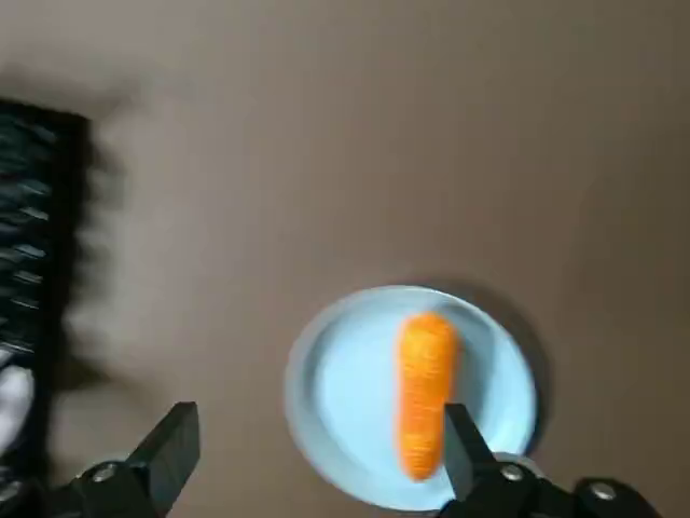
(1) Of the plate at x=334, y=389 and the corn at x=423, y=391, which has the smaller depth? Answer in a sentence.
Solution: Comparing how far the plate at x=334, y=389 and the corn at x=423, y=391 are from the camera, the nearer is the corn.
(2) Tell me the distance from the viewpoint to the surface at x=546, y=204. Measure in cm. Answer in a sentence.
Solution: The surface at x=546, y=204 appears at a camera distance of 29.8 cm.
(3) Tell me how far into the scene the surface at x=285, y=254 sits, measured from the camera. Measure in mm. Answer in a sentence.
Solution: Seen from the camera, the surface at x=285, y=254 lies at a depth of 334 mm.
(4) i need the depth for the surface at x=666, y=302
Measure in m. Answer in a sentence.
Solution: The camera is separated from the surface at x=666, y=302 by 0.296 m.
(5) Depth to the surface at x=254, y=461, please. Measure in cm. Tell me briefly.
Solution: The depth of the surface at x=254, y=461 is 37.0 cm.
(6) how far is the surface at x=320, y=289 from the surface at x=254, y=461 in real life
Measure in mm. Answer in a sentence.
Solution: The 3D distance between the surface at x=254, y=461 and the surface at x=320, y=289 comes to 171 mm.
